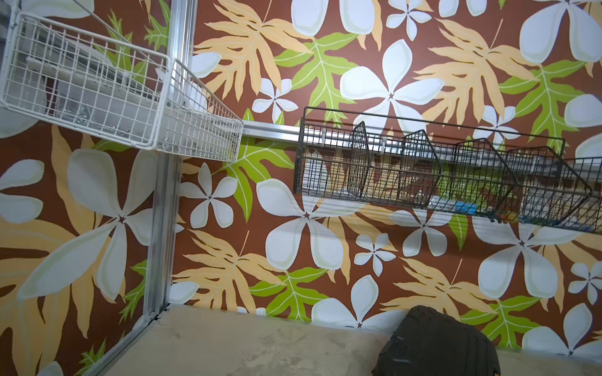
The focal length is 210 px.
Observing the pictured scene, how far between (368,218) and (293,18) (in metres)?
0.45

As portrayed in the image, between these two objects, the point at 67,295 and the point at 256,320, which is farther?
the point at 256,320

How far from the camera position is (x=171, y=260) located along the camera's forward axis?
48.8cm

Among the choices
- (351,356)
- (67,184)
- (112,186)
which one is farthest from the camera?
(351,356)

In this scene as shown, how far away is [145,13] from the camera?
0.37 metres

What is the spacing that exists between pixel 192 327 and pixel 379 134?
0.55 meters

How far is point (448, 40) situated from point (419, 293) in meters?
0.53

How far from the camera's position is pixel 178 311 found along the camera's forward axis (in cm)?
46.6

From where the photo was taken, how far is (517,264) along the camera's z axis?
18.98 inches

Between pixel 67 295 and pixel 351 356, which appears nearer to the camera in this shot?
pixel 67 295

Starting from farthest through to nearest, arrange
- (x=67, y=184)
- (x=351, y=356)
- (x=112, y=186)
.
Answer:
(x=351, y=356) > (x=112, y=186) > (x=67, y=184)

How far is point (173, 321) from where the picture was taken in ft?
1.45

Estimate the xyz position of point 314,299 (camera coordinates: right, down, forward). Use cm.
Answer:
(3.2, 25.0, 50.5)

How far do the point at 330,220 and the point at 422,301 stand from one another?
0.938 ft

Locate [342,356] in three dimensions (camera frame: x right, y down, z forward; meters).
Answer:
(0.081, 0.310, 0.413)

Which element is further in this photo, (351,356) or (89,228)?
(351,356)

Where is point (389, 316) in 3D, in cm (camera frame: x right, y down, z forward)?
(21.1, 28.5, 50.0)

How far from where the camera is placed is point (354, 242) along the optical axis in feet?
1.60

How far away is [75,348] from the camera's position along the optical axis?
30.8 cm

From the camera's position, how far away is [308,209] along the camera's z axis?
0.48m

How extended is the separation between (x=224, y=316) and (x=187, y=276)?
0.442ft

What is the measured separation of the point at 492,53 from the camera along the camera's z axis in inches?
17.71

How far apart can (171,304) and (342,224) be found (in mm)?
436
